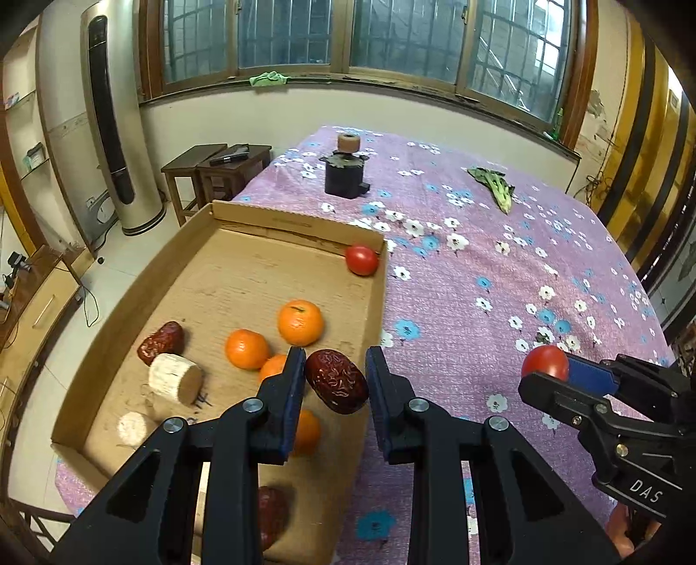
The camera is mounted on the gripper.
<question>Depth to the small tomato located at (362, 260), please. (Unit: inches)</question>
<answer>10.2 inches.</answer>
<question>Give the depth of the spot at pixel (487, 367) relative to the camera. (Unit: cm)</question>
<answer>20.9 centimetres.</answer>
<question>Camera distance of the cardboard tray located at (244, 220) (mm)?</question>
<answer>285 millimetres.</answer>
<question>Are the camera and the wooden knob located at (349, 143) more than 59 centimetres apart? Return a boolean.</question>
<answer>False</answer>
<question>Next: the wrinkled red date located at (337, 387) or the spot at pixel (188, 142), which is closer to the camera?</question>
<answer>The wrinkled red date located at (337, 387).</answer>
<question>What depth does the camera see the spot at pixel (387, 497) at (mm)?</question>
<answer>137 millimetres.</answer>
